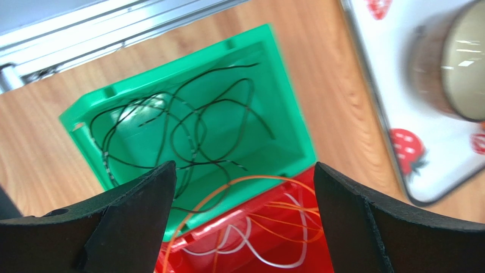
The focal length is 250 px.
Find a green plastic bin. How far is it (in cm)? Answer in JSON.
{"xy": [268, 148], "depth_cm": 26.7}
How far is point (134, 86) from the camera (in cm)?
16.6
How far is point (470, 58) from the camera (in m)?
0.293
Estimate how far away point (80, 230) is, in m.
0.064
